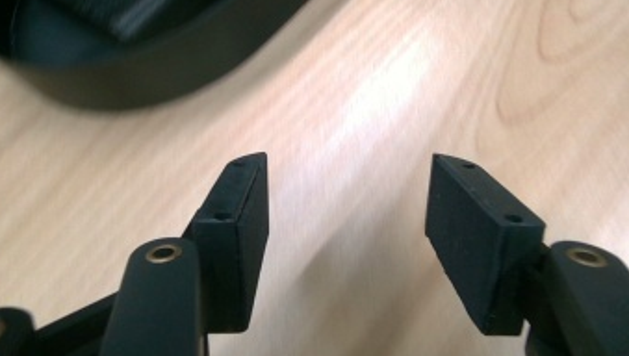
In this image, the depth of pixel (383, 345) is roughly 4.5 inches.
The camera sees pixel (401, 49) at a depth of 6.0 inches.
Judging by eye, pixel (232, 355) is 4.7 inches from the camera.
The image puts pixel (132, 203) at a depth of 5.7 inches.
